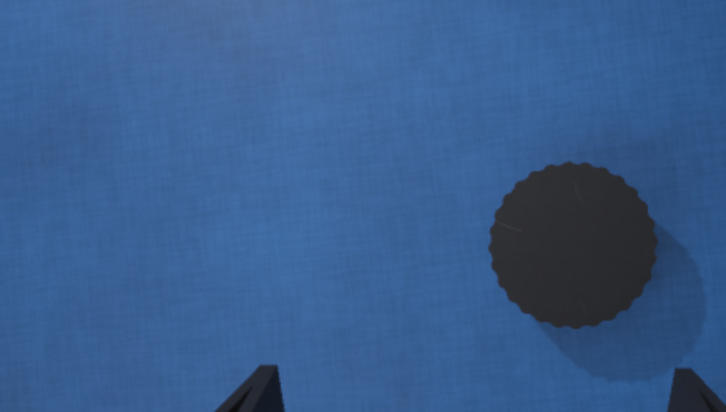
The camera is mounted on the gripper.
Prompt: Checking: how far is point (208,140) from the cap at (572,245) (inches)?
Response: 5.3 inches

Prompt: Need depth of point (588,411) from the camera. Answer in inches.
Response: 7.0 inches

Prompt: Depth-wise, which is further back, the cap at (572,245) or point (188,158)?
Response: Point (188,158)

Prompt: Could you check if point (135,230) is closer to the camera than 16 inches?
Response: Yes

